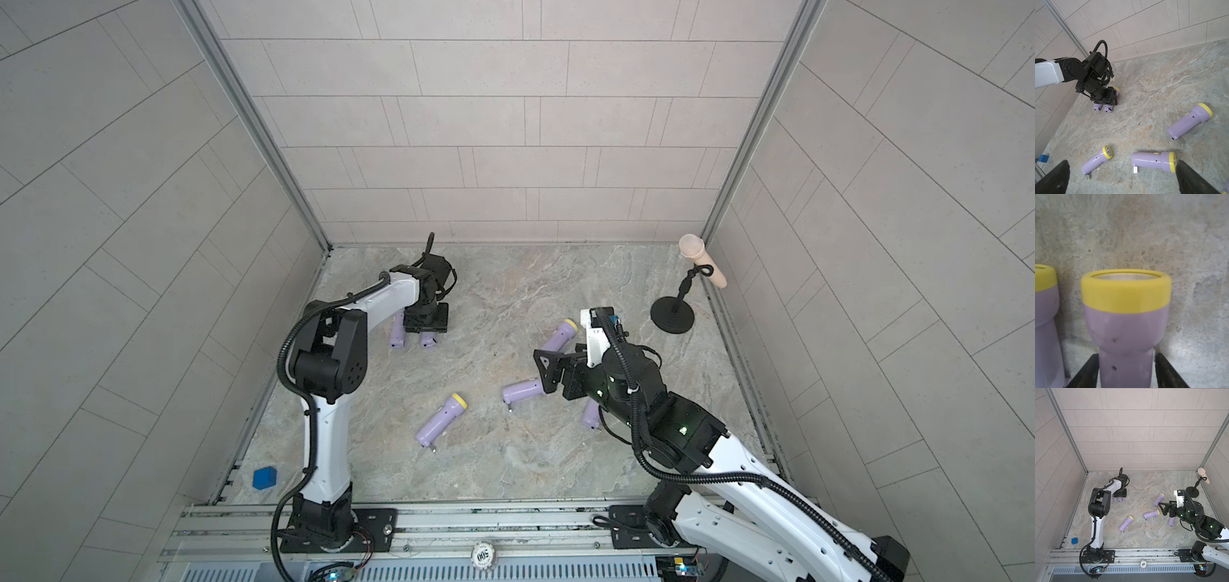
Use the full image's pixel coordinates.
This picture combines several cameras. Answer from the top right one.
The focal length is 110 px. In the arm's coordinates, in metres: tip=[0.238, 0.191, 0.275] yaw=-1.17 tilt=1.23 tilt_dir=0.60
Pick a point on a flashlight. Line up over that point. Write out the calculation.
Flashlight: at (1153, 162)
Spot straight below the gripper: (1173, 191)
Offset right in the image: about -0.029 m
Offset up in the image: about 0.058 m
Image right, in the arm's axes = (cos(yaw), sin(yaw)) = (cos(-1.17), sin(-1.17)) = (0.390, -0.921)
Image up, in the arm's axes = (-sin(yaw), cos(yaw)) = (0.921, 0.390)
Move = offset right * image right + offset up * image up = -0.029 * (0.390, -0.921) + 0.058 * (0.921, 0.390) = (0.042, 0.049) m
Goal = tip + move = (0.238, 0.191) + (0.042, 0.049) = (0.280, 0.240) m
Length of the move = sqrt(0.042^2 + 0.049^2) = 0.065 m
Lined up already (within 0.02 m)? 0.065 >= 0.02, so no
